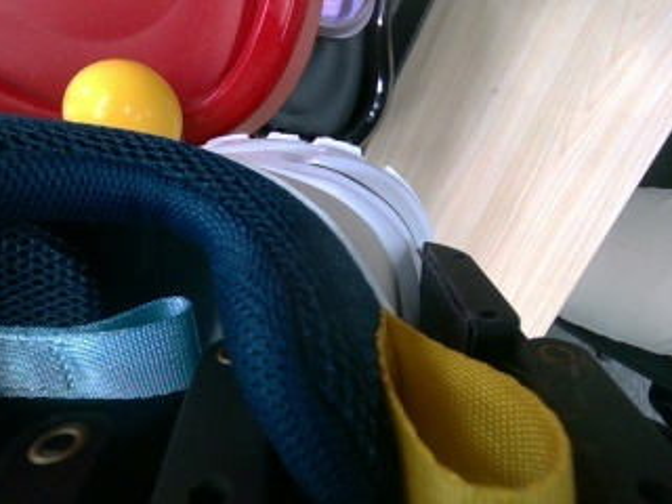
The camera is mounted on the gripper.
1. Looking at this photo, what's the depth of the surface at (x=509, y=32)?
The depth is 16.0 in.
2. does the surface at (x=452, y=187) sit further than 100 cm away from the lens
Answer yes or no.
no
